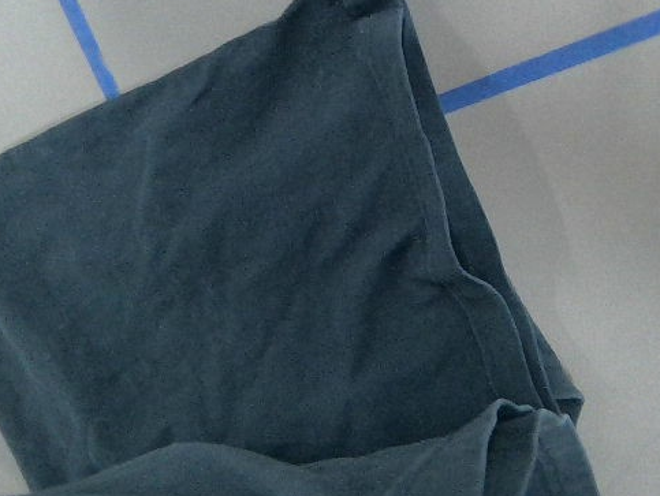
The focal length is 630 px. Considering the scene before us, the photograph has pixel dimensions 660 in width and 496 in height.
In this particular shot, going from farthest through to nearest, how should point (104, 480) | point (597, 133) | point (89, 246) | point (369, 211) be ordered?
point (89, 246)
point (104, 480)
point (369, 211)
point (597, 133)

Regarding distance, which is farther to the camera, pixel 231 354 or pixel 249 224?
pixel 231 354

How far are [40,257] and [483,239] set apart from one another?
0.809 ft

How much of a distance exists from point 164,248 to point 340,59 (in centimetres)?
14.1

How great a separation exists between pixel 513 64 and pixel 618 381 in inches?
6.40

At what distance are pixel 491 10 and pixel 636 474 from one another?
24.1 centimetres

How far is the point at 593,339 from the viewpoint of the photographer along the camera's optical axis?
0.310m

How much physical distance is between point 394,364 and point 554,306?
8.5 centimetres

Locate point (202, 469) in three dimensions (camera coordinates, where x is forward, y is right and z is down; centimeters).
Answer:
(31.8, -6.3, 10.9)

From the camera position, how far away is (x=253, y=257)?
332mm

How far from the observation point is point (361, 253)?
1.038ft

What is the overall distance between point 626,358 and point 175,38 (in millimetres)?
270

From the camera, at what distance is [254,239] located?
0.329 metres

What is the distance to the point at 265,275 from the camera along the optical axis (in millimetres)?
334

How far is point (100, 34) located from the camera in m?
0.318

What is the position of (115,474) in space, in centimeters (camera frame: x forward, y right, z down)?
(33.3, -11.1, 11.8)

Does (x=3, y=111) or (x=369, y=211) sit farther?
(x=3, y=111)

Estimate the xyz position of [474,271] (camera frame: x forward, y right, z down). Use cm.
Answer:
(30.4, 6.9, 1.1)

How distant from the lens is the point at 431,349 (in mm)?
324

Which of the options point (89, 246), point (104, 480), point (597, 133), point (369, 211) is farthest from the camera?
point (89, 246)

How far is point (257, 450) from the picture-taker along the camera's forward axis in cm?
36.9

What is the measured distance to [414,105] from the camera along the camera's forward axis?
0.904 feet

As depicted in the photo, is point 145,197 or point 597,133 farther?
point 145,197
